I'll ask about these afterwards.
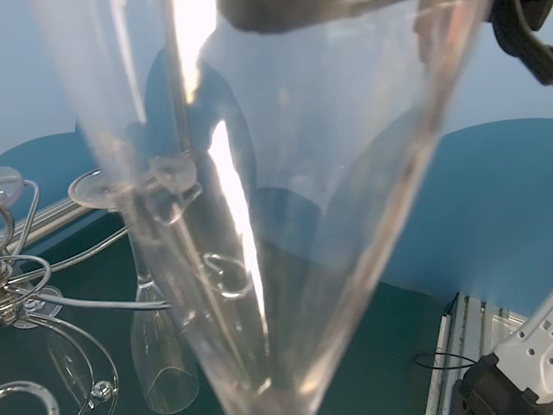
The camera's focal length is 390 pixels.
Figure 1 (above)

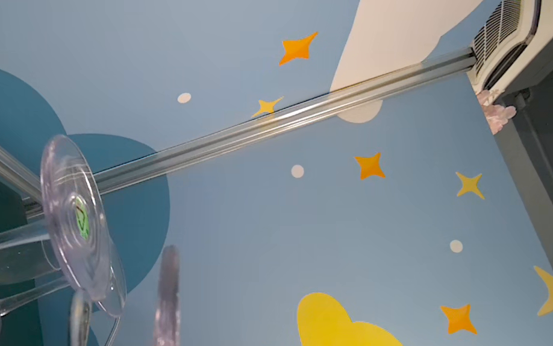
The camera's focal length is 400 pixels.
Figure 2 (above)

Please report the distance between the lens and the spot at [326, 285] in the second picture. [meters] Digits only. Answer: 0.812
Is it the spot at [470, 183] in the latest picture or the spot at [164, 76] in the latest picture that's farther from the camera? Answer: spot at [470, 183] in the latest picture
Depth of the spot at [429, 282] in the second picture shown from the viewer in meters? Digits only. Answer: 0.827
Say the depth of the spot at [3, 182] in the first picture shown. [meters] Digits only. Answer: 0.278
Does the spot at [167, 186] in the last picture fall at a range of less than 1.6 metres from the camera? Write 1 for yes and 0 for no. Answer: 1
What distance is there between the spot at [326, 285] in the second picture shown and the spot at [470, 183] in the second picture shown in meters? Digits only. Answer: 0.313
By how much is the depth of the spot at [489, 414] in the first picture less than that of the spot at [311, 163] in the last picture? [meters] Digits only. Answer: 0.484
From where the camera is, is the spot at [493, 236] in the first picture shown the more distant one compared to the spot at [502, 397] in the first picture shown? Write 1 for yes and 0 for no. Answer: 1
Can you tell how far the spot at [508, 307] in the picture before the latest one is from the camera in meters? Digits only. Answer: 0.730
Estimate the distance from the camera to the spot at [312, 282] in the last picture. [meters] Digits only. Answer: 0.812
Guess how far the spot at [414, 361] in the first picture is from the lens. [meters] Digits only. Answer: 0.603
